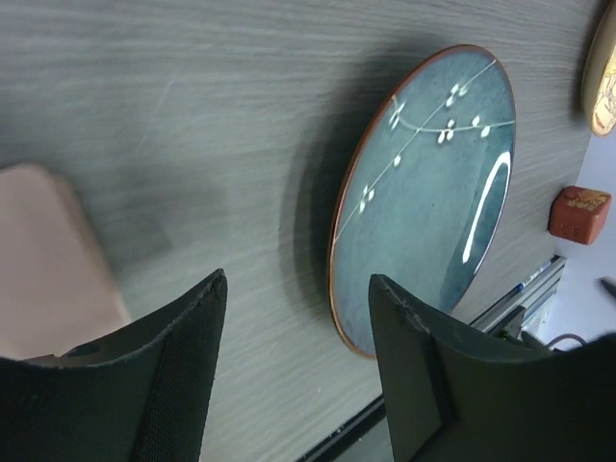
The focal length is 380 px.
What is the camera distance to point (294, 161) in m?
0.188

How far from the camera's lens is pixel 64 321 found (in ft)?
0.429

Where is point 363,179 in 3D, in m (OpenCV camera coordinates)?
(0.029, -0.029, 0.203)

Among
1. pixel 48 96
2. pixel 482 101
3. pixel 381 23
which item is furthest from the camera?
pixel 482 101

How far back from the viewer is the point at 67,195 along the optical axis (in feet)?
0.404

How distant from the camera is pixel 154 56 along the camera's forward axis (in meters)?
0.130

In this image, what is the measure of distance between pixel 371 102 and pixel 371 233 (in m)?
0.079

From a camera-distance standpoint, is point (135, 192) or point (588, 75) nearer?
point (135, 192)

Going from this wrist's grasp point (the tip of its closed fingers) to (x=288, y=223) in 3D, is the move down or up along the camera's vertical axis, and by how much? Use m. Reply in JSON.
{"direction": "up", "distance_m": 0.023}

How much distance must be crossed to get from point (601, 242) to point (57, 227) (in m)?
0.801

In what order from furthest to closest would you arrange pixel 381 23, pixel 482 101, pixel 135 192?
pixel 482 101
pixel 381 23
pixel 135 192

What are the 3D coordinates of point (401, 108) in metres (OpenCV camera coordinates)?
(0.051, -0.068, 0.206)

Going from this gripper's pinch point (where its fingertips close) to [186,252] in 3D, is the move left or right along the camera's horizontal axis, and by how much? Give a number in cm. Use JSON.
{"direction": "left", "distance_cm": 5.0}

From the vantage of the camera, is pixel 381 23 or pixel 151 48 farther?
pixel 381 23

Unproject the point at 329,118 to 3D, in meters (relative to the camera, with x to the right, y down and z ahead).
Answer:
(0.011, -0.059, 0.195)

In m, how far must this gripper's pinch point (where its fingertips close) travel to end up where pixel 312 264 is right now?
0.072

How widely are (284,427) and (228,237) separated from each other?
155mm

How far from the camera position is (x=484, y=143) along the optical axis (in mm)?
295

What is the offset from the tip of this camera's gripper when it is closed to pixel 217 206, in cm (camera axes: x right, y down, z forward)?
(-3.7, -3.0, 1.7)

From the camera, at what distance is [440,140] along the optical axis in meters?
0.261

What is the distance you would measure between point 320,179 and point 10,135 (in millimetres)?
133

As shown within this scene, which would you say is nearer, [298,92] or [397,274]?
[298,92]

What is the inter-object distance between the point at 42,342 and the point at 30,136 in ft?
0.226

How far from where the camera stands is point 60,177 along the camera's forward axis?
0.122 m

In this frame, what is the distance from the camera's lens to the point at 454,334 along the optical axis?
8.4 cm

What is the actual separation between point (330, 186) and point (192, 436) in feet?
0.473

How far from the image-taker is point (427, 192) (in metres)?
0.278
